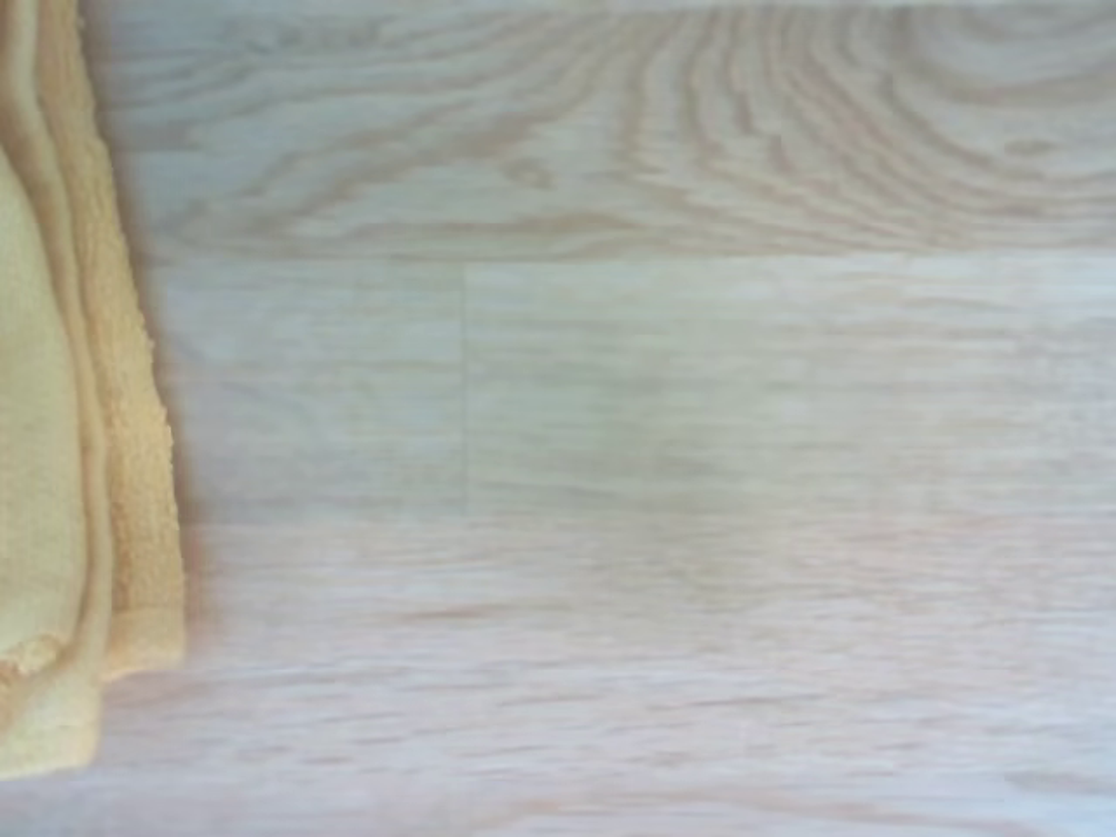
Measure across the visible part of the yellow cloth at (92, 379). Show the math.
True span: about 12.7 cm
Edges: (92, 112), (92, 754)
Span in pixels = 754 - 112 = 642 px
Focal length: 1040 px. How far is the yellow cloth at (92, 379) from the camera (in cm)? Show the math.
Distance = focal length * true span / span in pixels = 1040 * 12.7 / 642 = 20.6 cm
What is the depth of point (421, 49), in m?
0.22
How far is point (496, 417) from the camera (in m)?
0.21
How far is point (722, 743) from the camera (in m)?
0.21
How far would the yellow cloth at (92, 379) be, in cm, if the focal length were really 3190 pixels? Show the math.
Distance = focal length * true span / span in pixels = 3190 * 12.7 / 642 = 63.1 cm
